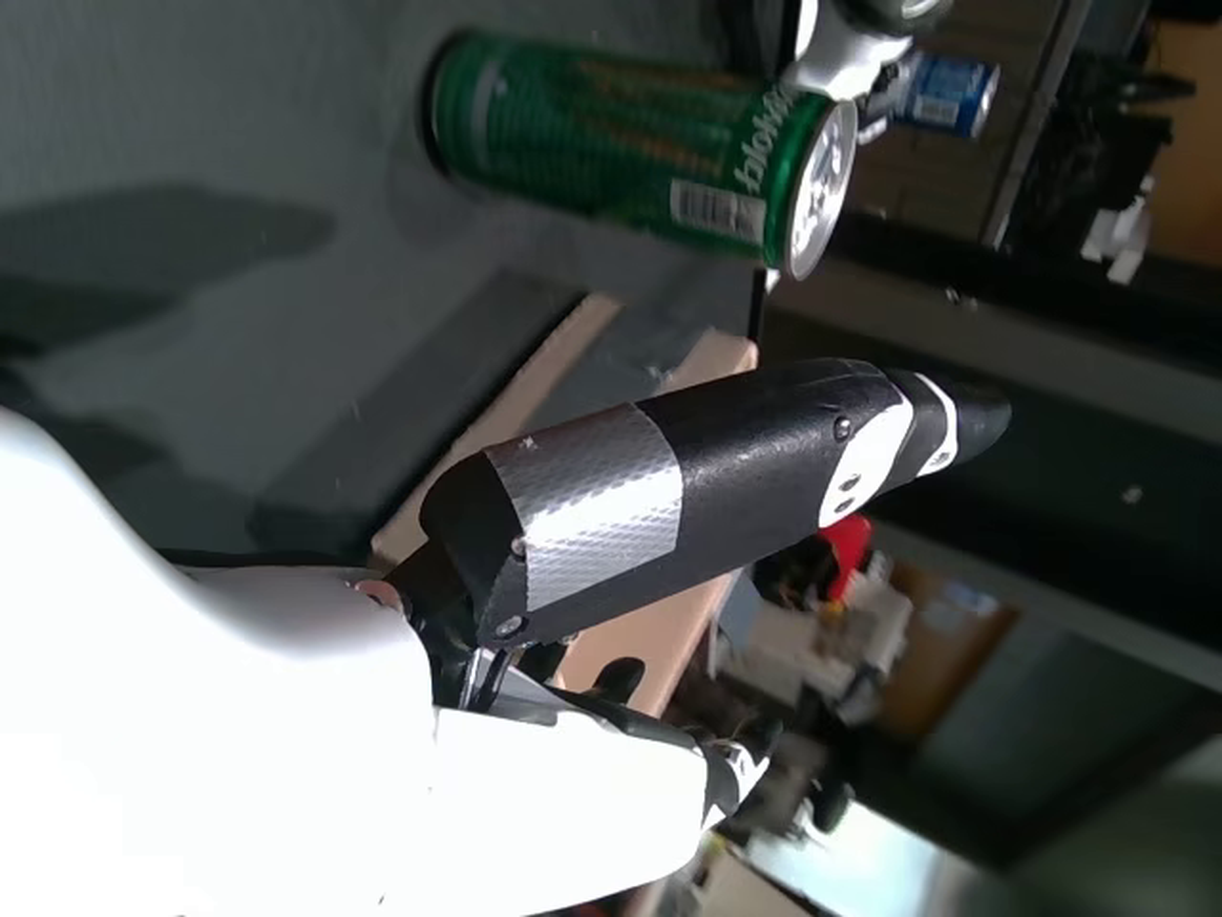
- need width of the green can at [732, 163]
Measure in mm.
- 46 millimetres.
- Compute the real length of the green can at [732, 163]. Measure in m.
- 0.136 metres.
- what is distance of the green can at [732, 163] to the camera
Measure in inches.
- 8.1 inches.
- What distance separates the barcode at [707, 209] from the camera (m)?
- 0.215 metres.
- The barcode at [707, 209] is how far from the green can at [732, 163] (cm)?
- 1.5 centimetres.
